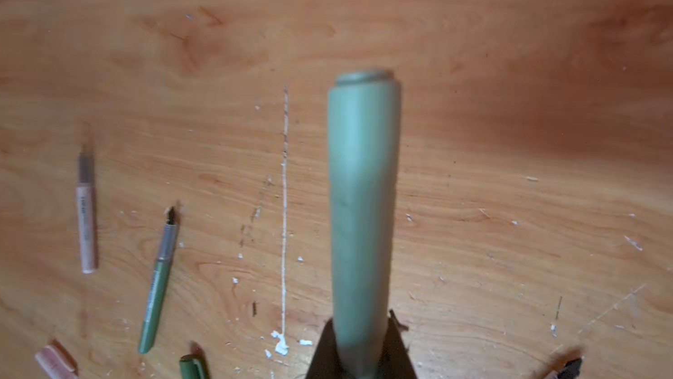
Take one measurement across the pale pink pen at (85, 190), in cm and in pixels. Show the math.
Real size ≈ 12.8 cm
Edges: (84, 142), (88, 273)
Size in pixels = sqrt((88 - 84)^2 + (273 - 142)^2) = 131 px
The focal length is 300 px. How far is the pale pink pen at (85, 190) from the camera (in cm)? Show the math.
Depth = focal length * real size / size in pixels = 300 * 12.8 / 131 = 29.3 cm
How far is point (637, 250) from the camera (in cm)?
14.3
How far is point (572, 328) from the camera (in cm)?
15.2
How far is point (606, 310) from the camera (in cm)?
14.7
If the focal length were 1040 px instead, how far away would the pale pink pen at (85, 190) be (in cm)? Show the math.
Depth = focal length * real size / size in pixels = 1040 * 12.8 / 131 = 101.6 cm
